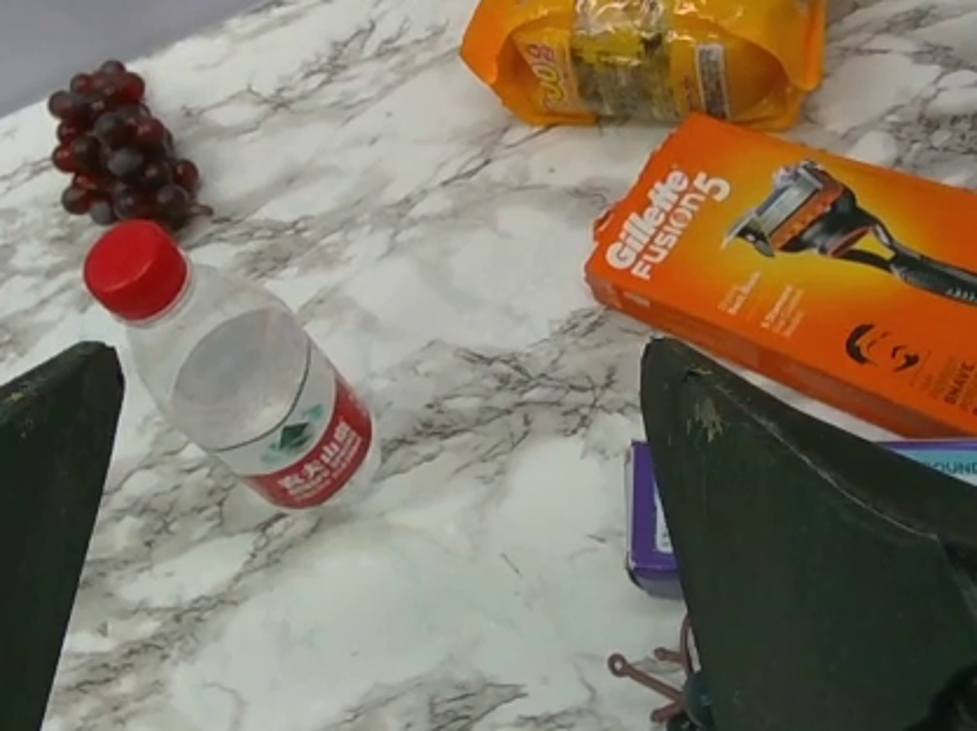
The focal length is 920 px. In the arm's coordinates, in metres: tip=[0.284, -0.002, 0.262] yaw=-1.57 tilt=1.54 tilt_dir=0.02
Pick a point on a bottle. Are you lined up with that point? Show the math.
Bottle: at (227, 363)
Spot straight below the gripper: (656, 687)
Gap right in the image ≈ -0.118 m
Gap up in the image ≈ 0.096 m
Image right, in the arm's axes = (cos(yaw), sin(yaw)) = (cos(-1.57), sin(-1.57)) = (0.001, -1.000)
Image up, in the arm's axes = (-sin(yaw), cos(yaw)) = (1.000, 0.001)
Move = gap right * image right + gap up * image up = -0.118 * (0.001, -1.000) + 0.096 * (1.000, 0.001) = (0.096, 0.118) m
Goal = tip + move = (0.284, -0.002) + (0.096, 0.118) = (0.380, 0.116) m
Length of the move = sqrt(0.096^2 + 0.118^2) = 0.152 m
Lined up (within 0.02 m)? 0.152 >= 0.02, so no
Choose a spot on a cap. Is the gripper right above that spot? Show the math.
Cap: at (134, 265)
Spot straight below the gripper: (656, 687)
Gap right in the image ≈ -0.122 m
Gap up in the image ≈ 0.105 m
Image right, in the arm's axes = (cos(yaw), sin(yaw)) = (cos(-1.57), sin(-1.57)) = (0.001, -1.000)
Image up, in the arm's axes = (-sin(yaw), cos(yaw)) = (1.000, 0.001)
Move = gap right * image right + gap up * image up = -0.122 * (0.001, -1.000) + 0.105 * (1.000, 0.001) = (0.105, 0.122) m
Goal = tip + move = (0.284, -0.002) + (0.105, 0.122) = (0.389, 0.120) m
Length of the move = sqrt(0.105^2 + 0.122^2) = 0.161 m
Lined up (within 0.02 m)? 0.161 >= 0.02, so no
